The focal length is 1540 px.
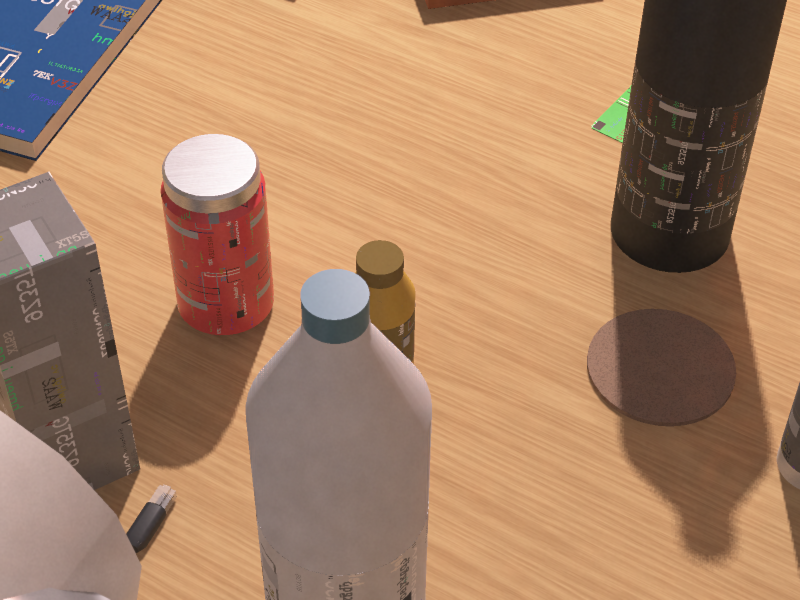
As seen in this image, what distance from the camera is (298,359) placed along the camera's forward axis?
0.69 meters

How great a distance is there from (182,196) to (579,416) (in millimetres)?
296

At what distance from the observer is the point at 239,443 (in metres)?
1.00

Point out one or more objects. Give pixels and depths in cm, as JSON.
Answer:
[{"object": "box", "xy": [60, 335], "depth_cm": 86.5}, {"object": "coaster", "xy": [661, 367], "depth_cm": 104.2}]

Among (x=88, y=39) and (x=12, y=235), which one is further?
(x=88, y=39)

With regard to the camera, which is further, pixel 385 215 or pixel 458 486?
pixel 385 215

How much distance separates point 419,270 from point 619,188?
0.504 feet

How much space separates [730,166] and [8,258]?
486 millimetres

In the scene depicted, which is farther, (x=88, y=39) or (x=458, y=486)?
(x=88, y=39)

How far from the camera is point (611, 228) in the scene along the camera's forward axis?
113.1cm

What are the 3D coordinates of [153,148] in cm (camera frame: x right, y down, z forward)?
(-19.0, -11.7, 119.1)

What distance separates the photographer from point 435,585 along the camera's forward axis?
0.93m

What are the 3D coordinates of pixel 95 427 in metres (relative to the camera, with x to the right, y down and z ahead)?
(-0.185, 0.077, 0.934)

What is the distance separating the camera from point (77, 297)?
2.797 ft

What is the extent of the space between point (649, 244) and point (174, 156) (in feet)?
1.12

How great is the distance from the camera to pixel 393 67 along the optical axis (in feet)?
4.13

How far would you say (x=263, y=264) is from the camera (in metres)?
1.03

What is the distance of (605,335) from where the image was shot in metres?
1.06
